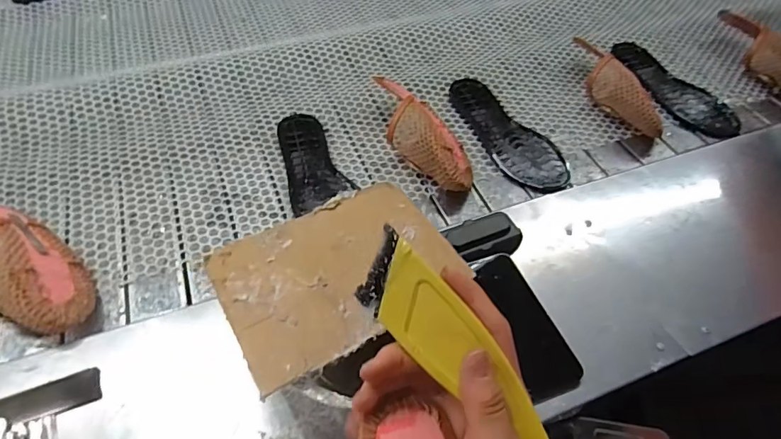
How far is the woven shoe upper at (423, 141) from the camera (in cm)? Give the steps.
Edge pixels: (373, 78), (473, 179)
Physical size ≈ 20.2 cm
Apparent size = √((473 − 373)² + (179 − 78)²) = 142 px
Focal length ≈ 470 px
Distance = focal length × physical size / apparent size = 470 × 20.2 / 142 = 66.9 cm
